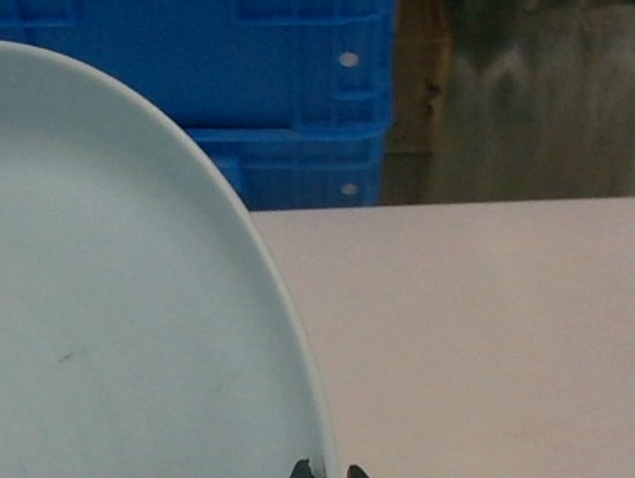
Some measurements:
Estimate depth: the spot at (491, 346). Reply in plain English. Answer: Along the camera's viewing axis, the spot at (491, 346) is 440 mm out.
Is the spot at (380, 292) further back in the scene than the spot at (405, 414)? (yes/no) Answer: yes
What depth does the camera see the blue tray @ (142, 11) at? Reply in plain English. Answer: The picture puts the blue tray @ (142, 11) at a depth of 473 mm.
